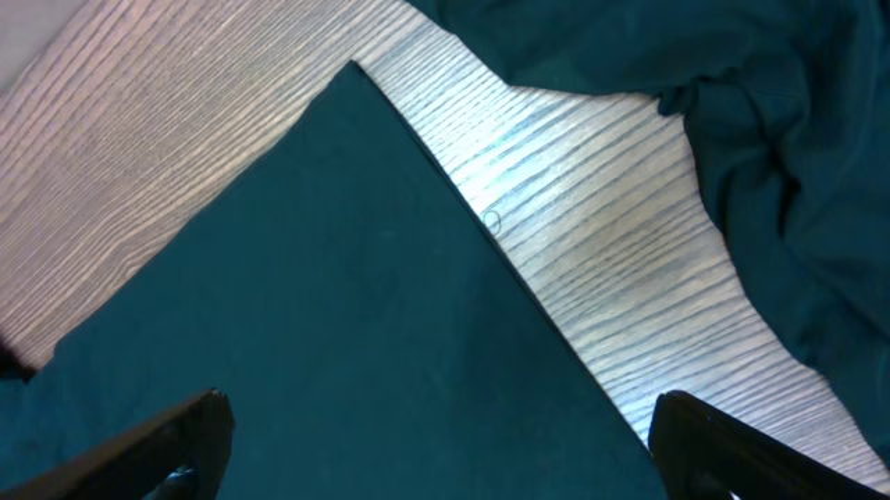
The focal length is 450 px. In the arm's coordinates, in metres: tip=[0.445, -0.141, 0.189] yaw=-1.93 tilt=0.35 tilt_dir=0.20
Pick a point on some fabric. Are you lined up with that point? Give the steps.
Fabric: pixel (768, 67)
Spot straight below the gripper: (500, 264)
Gap right in the picture ~ 0.130 m
Gap up in the picture ~ 0.106 m
Picture right, in the arm's axes = (cos(yaw), sin(yaw)) = (cos(-1.93), sin(-1.93)) = (-0.352, -0.936)
Picture up, in the arm's axes = (-sin(yaw), cos(yaw)) = (0.936, -0.352)
Move = gap right * picture right + gap up * picture up = 0.130 * (-0.352, -0.936) + 0.106 * (0.936, -0.352) = (0.053, -0.159) m
Target = tip + move = (0.445, -0.141) + (0.053, -0.159) = (0.498, -0.300) m
Length of the move = sqrt(0.053**2 + (-0.159)**2) = 0.168 m
Lined up (within 0.02 m)? 0.168 >= 0.02, so no
